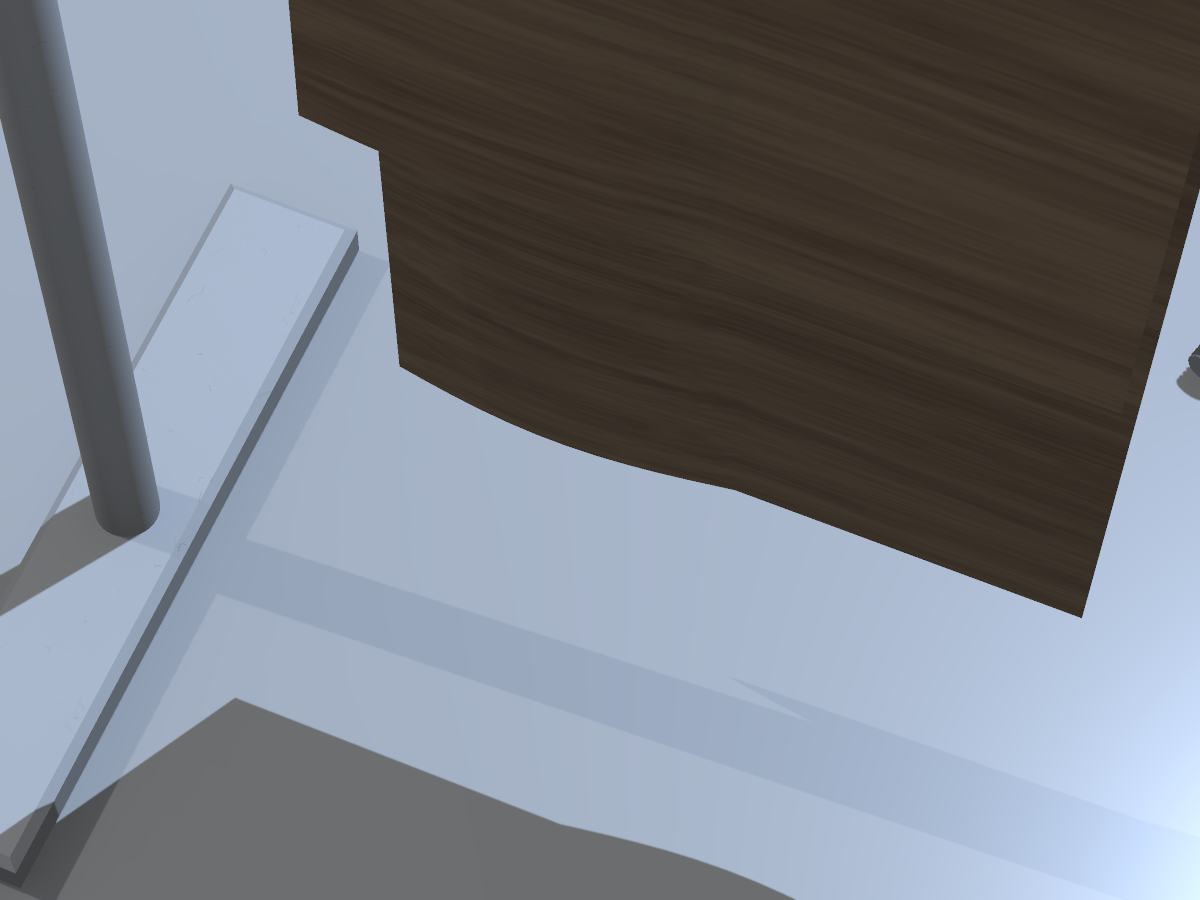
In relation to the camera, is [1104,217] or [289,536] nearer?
[1104,217]

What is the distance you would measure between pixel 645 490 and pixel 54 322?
148 mm

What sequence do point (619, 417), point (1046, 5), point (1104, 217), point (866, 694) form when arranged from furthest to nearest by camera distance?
point (866, 694), point (619, 417), point (1104, 217), point (1046, 5)

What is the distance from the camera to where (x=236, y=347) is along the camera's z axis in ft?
2.62

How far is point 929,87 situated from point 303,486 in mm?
306

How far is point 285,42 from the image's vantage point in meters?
0.85

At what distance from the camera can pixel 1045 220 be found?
20.91 inches

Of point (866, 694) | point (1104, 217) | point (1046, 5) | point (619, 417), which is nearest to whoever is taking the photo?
point (1046, 5)

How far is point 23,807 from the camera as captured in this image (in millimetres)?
750

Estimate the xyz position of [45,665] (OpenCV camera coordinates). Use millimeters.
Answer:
(-111, 43, 764)

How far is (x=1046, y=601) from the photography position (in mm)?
686

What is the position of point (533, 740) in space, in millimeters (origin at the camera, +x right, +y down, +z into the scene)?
(-13, 59, 771)

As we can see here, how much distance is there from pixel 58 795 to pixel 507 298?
6.33 inches

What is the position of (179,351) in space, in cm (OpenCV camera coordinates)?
(-8.8, -2.1, 79.8)

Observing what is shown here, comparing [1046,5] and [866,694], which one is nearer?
[1046,5]

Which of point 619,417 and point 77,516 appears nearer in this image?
point 619,417

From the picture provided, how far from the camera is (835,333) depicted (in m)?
0.63

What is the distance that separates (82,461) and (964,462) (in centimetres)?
19.6

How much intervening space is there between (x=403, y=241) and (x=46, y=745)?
153 millimetres

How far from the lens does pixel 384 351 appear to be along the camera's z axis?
813mm

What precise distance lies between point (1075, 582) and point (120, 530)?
0.683 ft

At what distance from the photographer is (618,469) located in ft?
2.62

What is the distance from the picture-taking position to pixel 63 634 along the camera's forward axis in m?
0.77
